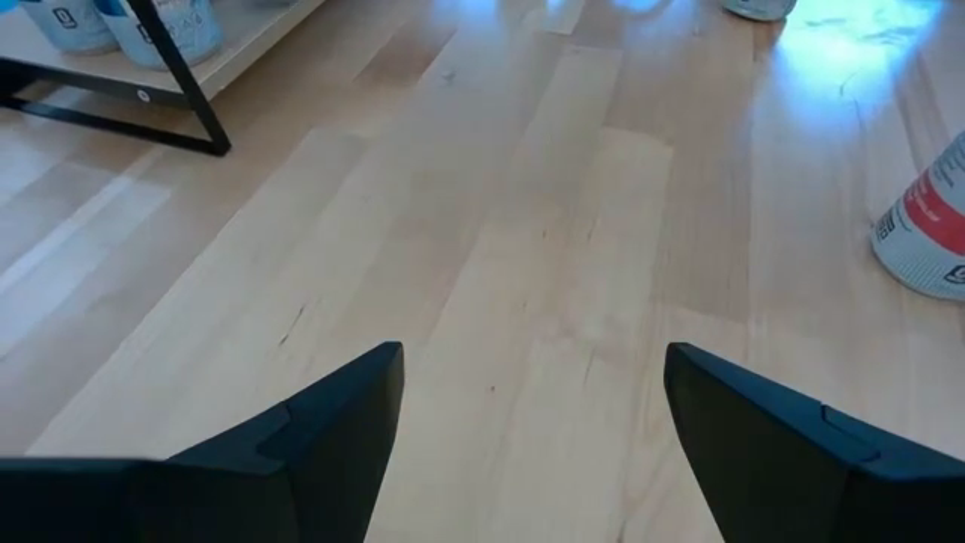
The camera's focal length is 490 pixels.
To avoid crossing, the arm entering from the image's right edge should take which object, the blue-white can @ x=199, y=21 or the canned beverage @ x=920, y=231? The canned beverage.
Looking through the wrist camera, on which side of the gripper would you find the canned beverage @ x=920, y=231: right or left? Right.
